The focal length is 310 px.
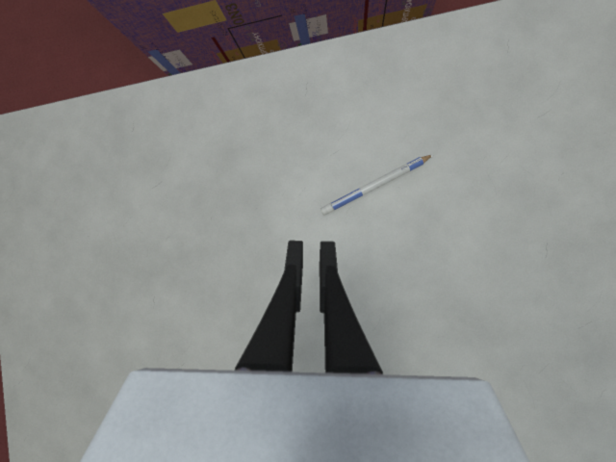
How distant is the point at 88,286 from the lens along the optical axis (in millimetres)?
366

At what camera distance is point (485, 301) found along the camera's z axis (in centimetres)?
30.8

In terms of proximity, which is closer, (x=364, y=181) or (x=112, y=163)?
(x=364, y=181)

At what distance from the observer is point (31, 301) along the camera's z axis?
37.5 cm

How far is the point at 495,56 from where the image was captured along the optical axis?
31.6cm

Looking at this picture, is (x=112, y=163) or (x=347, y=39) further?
(x=112, y=163)

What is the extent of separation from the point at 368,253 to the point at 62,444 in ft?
1.380

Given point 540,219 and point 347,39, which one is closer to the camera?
point 540,219

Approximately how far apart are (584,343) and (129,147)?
0.524m

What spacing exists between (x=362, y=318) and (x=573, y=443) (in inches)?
8.91

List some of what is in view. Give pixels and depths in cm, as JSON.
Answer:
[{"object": "pen", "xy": [374, 184], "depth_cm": 31.8}]

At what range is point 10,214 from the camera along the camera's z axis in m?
0.384

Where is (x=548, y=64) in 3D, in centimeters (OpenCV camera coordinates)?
(24.0, -16.6, 30.9)

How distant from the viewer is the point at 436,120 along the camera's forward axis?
1.053ft

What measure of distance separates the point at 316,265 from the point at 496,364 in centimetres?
20.3

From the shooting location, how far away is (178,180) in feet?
1.168

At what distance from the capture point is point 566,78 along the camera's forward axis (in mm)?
306

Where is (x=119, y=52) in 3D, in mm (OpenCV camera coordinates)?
(-832, -790, 1366)
